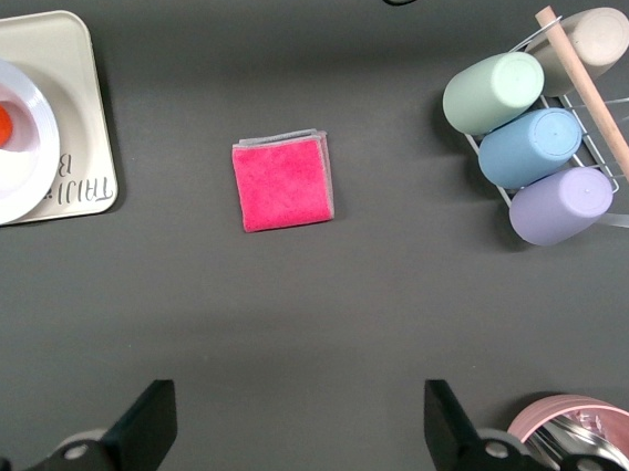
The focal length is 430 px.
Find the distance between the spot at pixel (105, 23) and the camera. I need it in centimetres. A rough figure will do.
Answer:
approx. 57cm
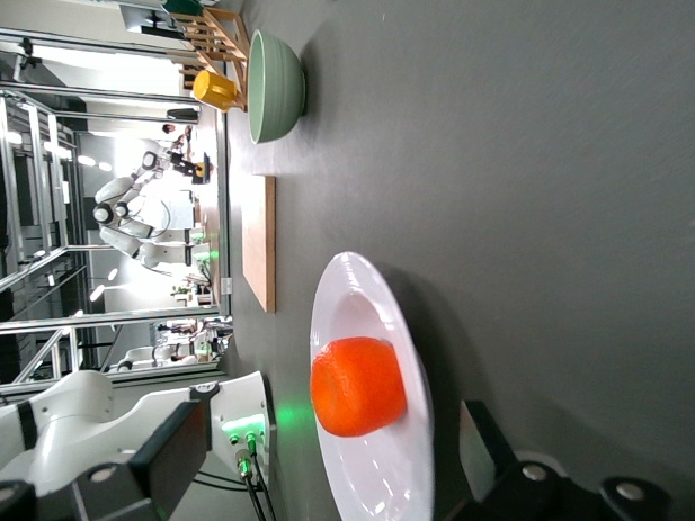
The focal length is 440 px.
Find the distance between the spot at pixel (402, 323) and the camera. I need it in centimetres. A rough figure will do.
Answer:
approx. 24cm
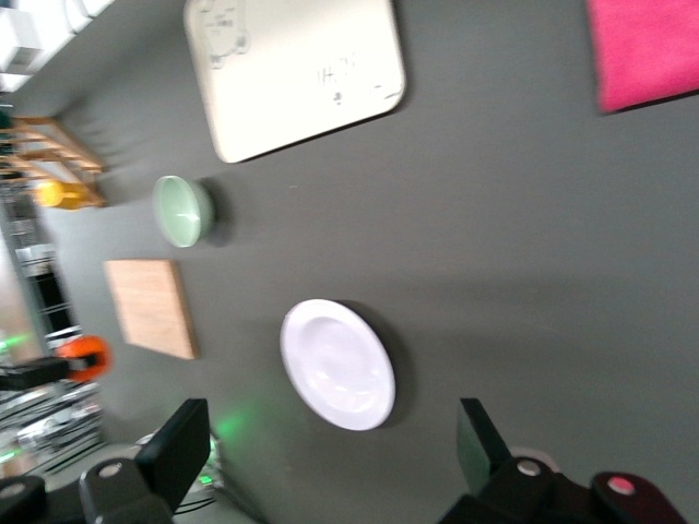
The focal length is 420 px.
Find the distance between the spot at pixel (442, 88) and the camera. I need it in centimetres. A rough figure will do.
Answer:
approx. 48cm
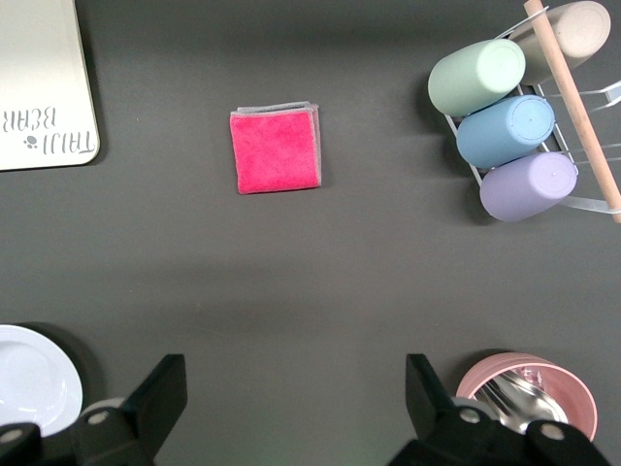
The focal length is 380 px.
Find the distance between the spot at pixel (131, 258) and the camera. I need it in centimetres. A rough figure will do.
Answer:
approx. 59cm
